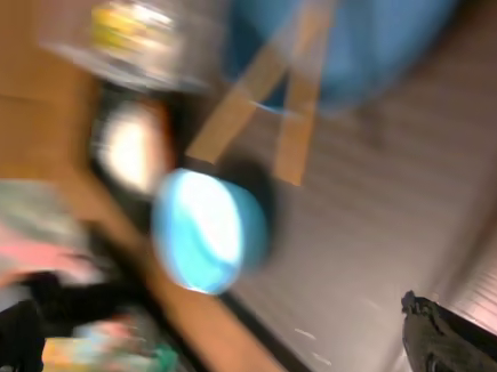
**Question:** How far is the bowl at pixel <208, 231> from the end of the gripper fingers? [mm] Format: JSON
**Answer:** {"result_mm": 335}

